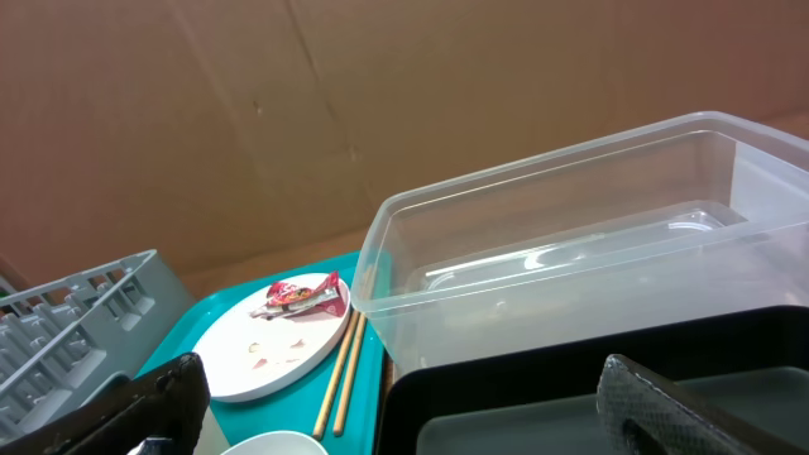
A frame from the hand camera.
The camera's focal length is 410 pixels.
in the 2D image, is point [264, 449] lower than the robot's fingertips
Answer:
Yep.
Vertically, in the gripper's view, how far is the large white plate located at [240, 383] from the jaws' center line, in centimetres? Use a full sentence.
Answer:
Aligning the fingers with the large white plate located at [240, 383], as seen in the wrist camera, takes a vertical move of 23.9 cm down.
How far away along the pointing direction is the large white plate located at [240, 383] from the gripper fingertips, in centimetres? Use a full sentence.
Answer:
Along the tool axis, the large white plate located at [240, 383] sits beyond the tool tip by 23.0 cm.
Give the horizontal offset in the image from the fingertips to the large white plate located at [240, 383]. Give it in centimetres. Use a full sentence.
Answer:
Relative to the jaws, the side-to-side position of the large white plate located at [240, 383] is 16.0 cm left.
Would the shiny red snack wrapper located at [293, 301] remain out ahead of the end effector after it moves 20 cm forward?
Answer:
yep
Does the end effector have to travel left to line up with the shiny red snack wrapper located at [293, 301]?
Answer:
yep
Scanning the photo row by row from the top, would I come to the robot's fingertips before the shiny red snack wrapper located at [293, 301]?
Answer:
Nope.
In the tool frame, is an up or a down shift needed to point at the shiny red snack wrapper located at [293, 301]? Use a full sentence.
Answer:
For pointing at the shiny red snack wrapper located at [293, 301], the required vertical shift in the gripper's frame is down.
